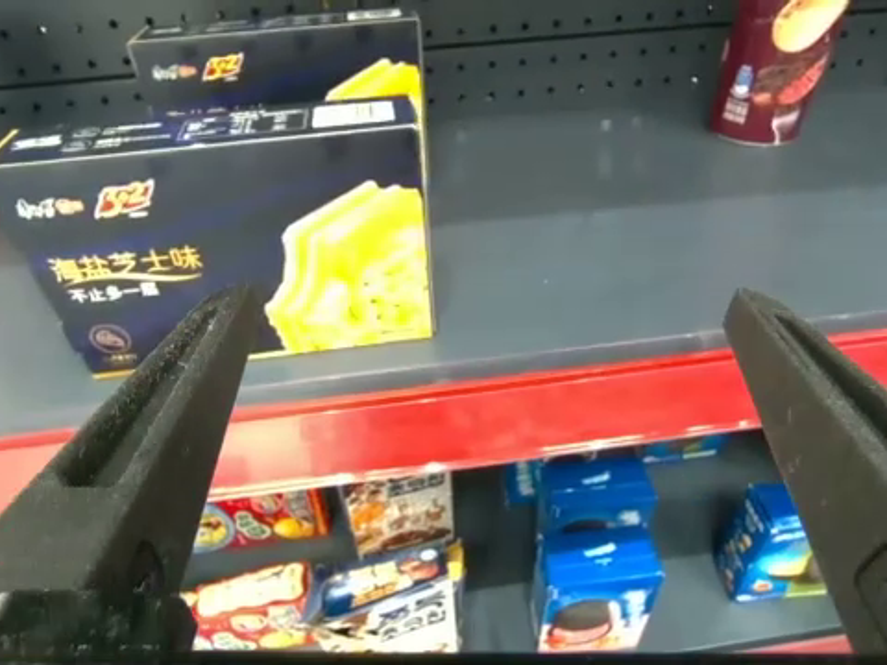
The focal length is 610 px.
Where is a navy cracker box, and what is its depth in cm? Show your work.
Position in the image: (222, 233)
Opposite edges: (24, 256), (426, 219)
Size in pixels = sqrt((426 - 24)**2 + (256 - 219)**2) = 404 px
Physical size ~ 15.6 cm
Depth = focal length * physical size / size in pixels = 610 * 15.6 / 404 = 23.6 cm
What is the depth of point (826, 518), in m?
0.09
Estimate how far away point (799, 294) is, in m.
0.30
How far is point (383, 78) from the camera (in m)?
0.35
